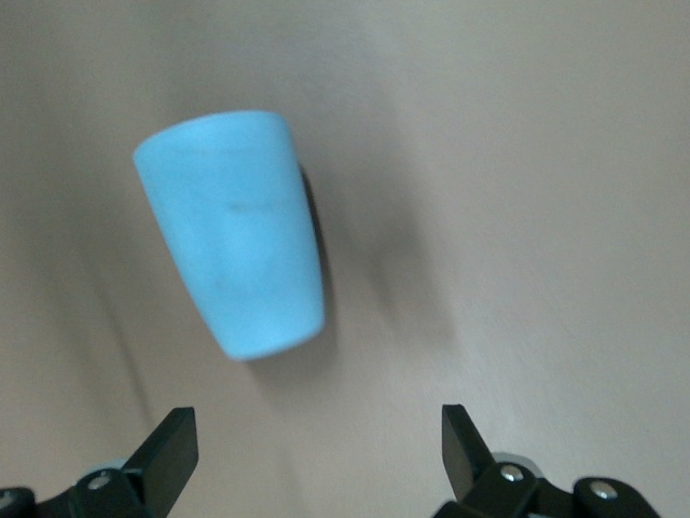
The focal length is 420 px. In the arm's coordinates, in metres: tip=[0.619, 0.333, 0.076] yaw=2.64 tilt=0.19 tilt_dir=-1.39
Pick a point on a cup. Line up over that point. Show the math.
Cup: at (238, 232)
Spot straight below the gripper: (342, 370)
Offset right in the image ≈ -0.036 m
Offset up in the image ≈ 0.072 m
Image right, in the arm's axes = (cos(yaw), sin(yaw)) = (cos(2.64), sin(2.64)) = (-0.877, 0.481)
Image up, in the arm's axes = (-sin(yaw), cos(yaw)) = (-0.481, -0.877)
Move = offset right × image right + offset up × image up = -0.036 × (-0.877, 0.481) + 0.072 × (-0.481, -0.877) = (-0.003, -0.080) m
Target = tip + move = (0.619, 0.333) + (-0.003, -0.080) = (0.616, 0.253) m
Distance to move = √((-0.003)² + (-0.080)²) = 0.080 m
Lined up before the move (within 0.02 m)? 0.080 ≥ 0.02, so no
